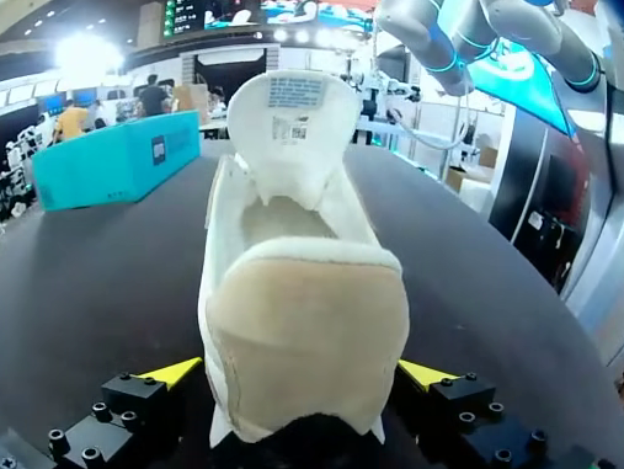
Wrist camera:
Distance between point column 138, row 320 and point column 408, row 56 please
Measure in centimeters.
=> roughly 609.3 cm
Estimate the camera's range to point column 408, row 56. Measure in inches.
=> Somewhere near 169.3 in.
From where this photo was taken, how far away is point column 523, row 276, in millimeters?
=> Its depth is about 272 mm.
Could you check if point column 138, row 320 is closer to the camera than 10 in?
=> yes
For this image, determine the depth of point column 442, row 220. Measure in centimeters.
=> It's 39.2 cm away.
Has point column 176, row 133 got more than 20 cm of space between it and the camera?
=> yes
